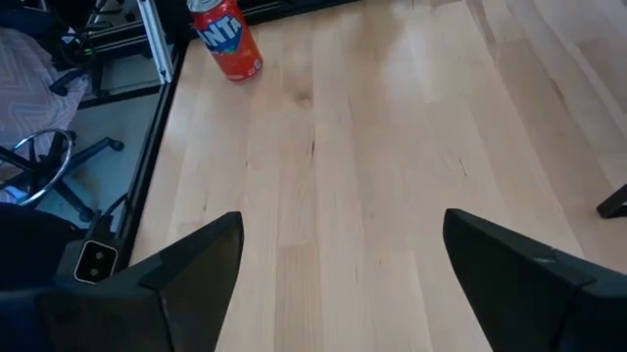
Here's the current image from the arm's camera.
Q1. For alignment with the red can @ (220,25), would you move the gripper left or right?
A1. left

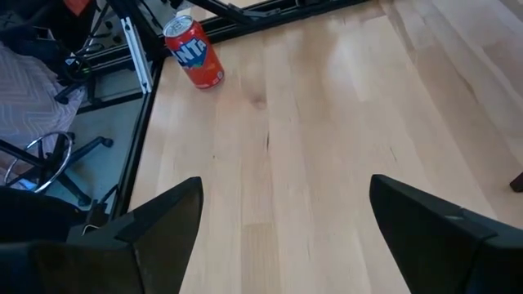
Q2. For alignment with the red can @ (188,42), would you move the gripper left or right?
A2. left

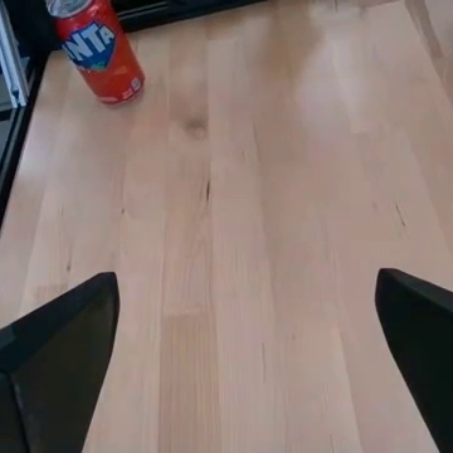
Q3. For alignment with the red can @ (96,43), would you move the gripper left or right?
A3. left

